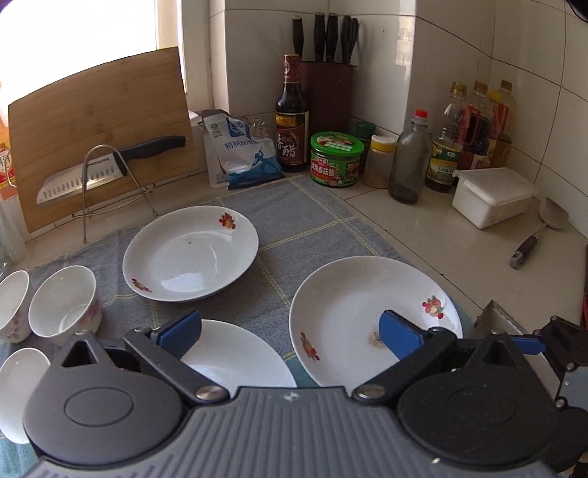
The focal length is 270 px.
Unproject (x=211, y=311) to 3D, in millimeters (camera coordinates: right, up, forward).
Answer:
(-91, -73, 298)

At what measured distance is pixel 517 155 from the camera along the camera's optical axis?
570 mm

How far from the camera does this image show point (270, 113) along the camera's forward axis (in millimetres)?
575

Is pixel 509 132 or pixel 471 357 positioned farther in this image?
pixel 509 132

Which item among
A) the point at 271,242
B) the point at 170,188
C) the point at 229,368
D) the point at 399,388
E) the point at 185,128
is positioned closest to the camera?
the point at 399,388

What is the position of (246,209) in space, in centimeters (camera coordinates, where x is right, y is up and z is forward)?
(-7.5, 6.2, 45.4)

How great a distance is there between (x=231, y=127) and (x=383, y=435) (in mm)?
541

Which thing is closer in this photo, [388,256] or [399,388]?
[399,388]

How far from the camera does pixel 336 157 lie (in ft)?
1.554

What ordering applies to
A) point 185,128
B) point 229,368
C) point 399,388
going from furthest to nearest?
point 185,128
point 229,368
point 399,388

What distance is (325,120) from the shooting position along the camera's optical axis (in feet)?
1.744

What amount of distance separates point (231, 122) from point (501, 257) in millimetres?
554

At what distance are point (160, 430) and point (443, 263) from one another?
407 mm

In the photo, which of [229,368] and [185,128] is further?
[185,128]

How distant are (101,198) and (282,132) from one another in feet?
1.189

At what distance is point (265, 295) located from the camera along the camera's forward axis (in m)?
0.317

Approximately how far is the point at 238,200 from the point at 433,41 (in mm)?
498

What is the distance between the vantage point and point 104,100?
0.341m

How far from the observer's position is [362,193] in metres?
0.504

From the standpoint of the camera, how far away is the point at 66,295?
26.3 cm

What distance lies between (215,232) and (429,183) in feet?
1.472

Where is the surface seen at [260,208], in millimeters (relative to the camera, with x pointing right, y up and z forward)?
(-52, 64, 457)

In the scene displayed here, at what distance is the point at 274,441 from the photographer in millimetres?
44
